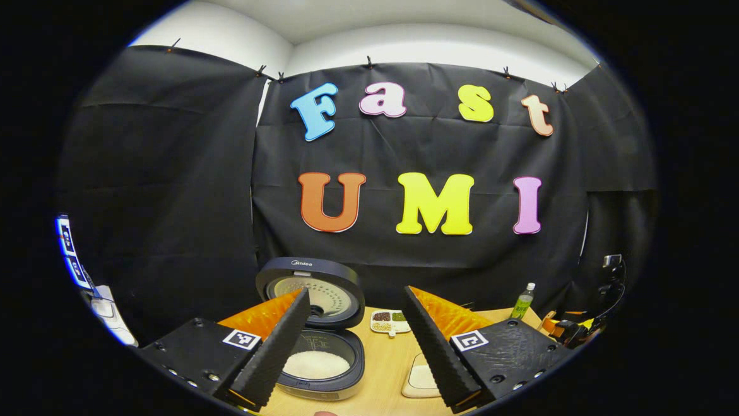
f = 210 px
The camera is separated from the point at (x=364, y=264) by 84 cm.
The camera is separated from the point at (x=519, y=218) by 71 cm.
The camera is separated from the point at (x=269, y=241) by 94 cm.
